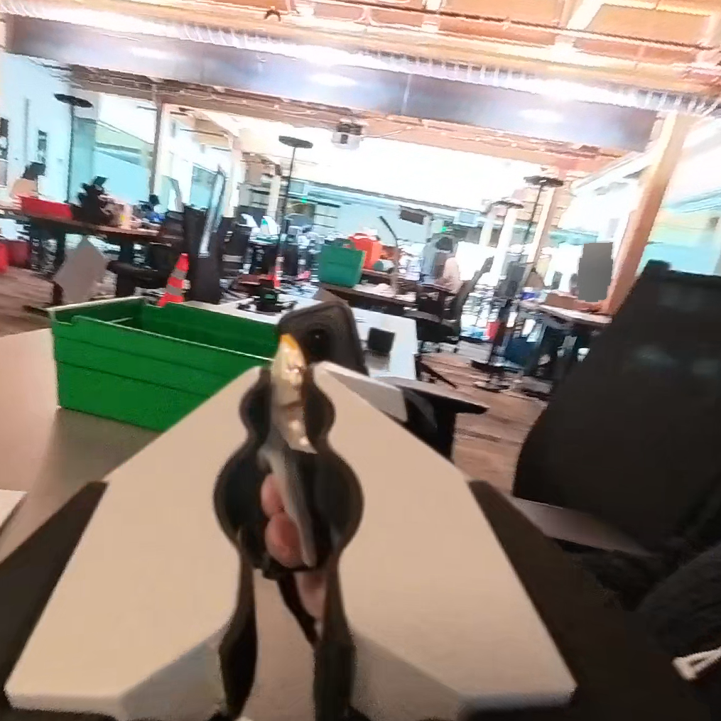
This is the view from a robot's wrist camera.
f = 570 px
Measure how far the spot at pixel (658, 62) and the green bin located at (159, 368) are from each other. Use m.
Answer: 6.178 metres.
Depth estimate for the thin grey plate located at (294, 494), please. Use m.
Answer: 0.190 metres.
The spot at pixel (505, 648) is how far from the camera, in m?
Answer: 0.068 metres.
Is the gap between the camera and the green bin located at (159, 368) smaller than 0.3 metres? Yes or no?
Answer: No.
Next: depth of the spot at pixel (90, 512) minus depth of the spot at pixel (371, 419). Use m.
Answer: -0.030 metres.
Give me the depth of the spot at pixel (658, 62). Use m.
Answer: 5.584 metres.
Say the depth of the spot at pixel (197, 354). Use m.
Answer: 0.533 metres.
